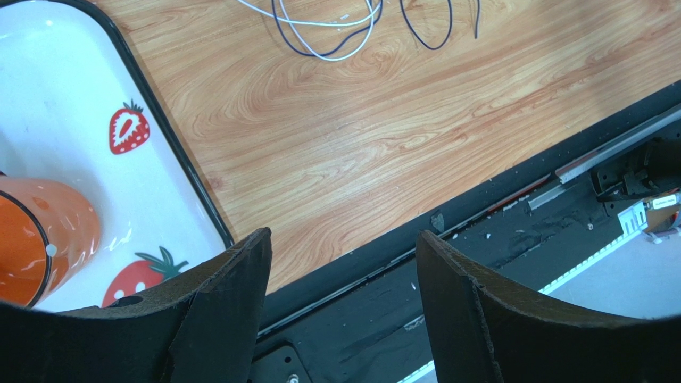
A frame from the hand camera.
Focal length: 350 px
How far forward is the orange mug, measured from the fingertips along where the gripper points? Depth-wise, along the approach, the orange mug lies in front of the fingers by 3cm.
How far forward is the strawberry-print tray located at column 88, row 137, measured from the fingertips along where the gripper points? Depth-wise, along the approach, the strawberry-print tray lies in front of the fingers by 13cm.
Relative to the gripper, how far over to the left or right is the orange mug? In the left-right direction, the orange mug is displaced from the claw by 17cm to the left.
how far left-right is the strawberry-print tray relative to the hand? Seen from the wrist camera, the strawberry-print tray is offset from the fingertips by 20cm to the left.
